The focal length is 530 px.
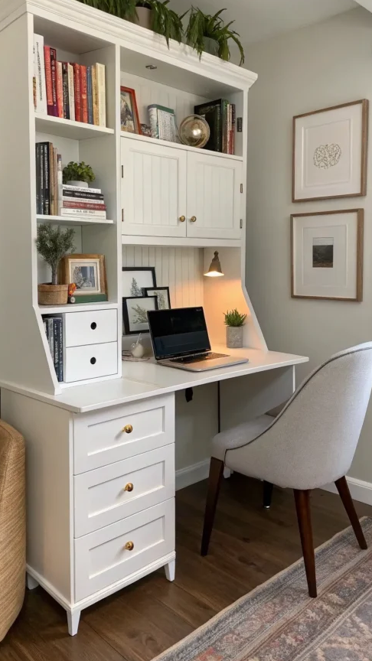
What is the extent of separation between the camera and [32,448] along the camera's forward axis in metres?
1.99

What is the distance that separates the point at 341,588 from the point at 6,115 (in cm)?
225

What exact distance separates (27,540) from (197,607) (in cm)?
69

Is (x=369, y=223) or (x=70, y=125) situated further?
(x=369, y=223)

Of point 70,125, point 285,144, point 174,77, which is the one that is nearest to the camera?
point 70,125

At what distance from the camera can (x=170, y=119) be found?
2.58 meters

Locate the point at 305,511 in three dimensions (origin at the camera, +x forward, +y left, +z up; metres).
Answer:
(2.05, -0.45, -0.69)

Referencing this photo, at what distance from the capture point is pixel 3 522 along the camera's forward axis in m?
1.74

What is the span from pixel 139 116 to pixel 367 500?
7.54ft

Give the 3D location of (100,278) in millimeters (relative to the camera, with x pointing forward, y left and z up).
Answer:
(2185, 356, 216)

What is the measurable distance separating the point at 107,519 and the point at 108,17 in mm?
1880

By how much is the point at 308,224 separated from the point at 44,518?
2022mm

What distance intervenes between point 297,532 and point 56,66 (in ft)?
7.48

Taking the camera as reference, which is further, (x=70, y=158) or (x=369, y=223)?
(x=369, y=223)

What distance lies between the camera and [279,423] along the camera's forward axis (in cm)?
204

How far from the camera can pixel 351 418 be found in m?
2.06

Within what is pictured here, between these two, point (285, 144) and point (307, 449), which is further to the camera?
point (285, 144)

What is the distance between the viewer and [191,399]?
308 cm

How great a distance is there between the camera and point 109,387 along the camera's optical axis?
6.61 ft

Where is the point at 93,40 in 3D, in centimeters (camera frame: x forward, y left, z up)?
(204, 37, 115)

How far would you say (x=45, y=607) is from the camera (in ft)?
6.54

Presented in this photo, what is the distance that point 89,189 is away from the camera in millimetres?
2085

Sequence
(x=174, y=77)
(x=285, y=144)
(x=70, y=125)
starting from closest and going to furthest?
(x=70, y=125) < (x=174, y=77) < (x=285, y=144)
